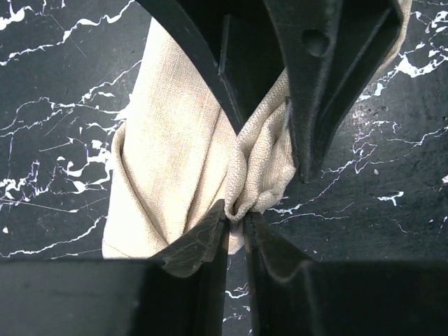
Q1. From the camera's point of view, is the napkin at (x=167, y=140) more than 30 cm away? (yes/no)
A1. no

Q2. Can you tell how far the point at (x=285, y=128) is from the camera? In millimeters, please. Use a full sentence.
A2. The depth of the point at (x=285, y=128) is 136 mm.

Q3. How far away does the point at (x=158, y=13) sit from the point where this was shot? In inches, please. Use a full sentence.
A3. The point at (x=158, y=13) lies at roughly 4.1 in from the camera.

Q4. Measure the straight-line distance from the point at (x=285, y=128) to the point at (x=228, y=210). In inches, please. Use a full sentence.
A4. From the point at (x=285, y=128) to the point at (x=228, y=210) it is 1.8 in.

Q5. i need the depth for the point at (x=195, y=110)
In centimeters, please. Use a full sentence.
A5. Relative to the camera, the point at (x=195, y=110) sits at a depth of 19.1 cm.

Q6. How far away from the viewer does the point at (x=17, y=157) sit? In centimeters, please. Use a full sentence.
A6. The distance from the camera to the point at (x=17, y=157) is 23.2 cm.

